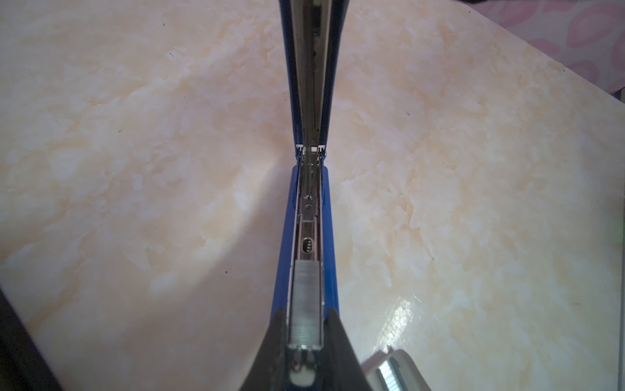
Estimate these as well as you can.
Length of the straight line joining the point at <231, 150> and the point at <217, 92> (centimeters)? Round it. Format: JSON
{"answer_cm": 7}

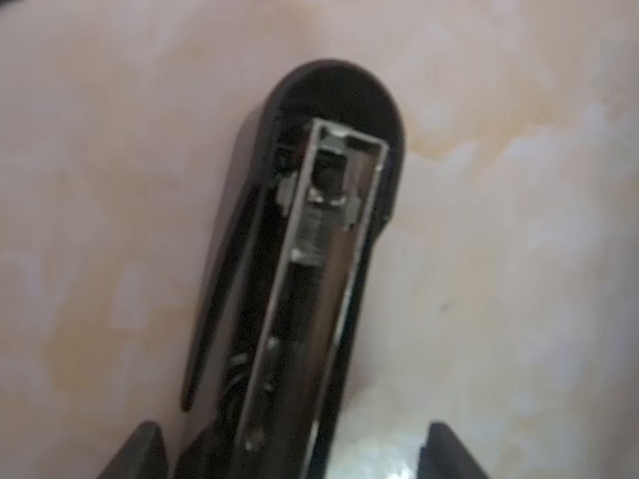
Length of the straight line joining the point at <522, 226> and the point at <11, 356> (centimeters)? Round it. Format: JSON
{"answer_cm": 12}

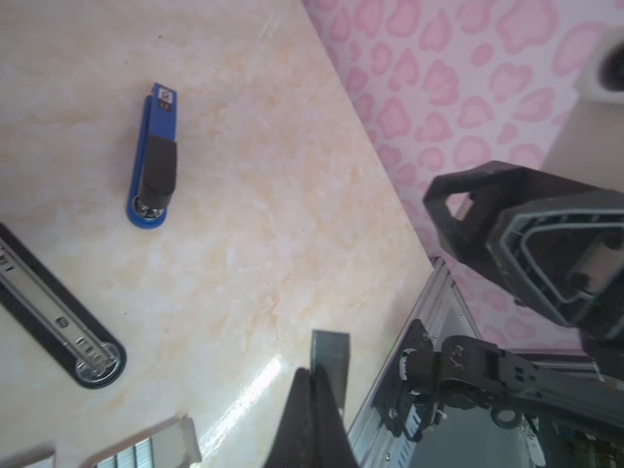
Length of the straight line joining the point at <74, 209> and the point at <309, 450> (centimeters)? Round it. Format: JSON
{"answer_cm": 30}

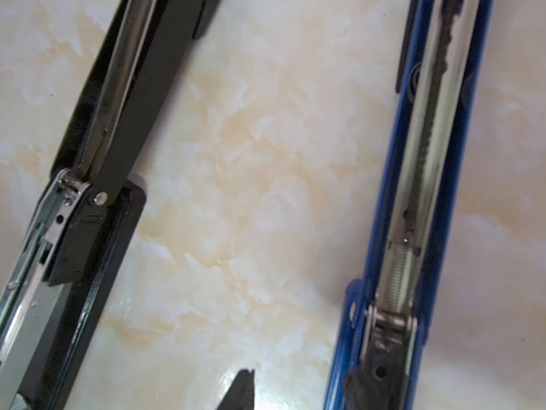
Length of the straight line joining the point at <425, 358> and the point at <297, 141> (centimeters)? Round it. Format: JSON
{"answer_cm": 10}

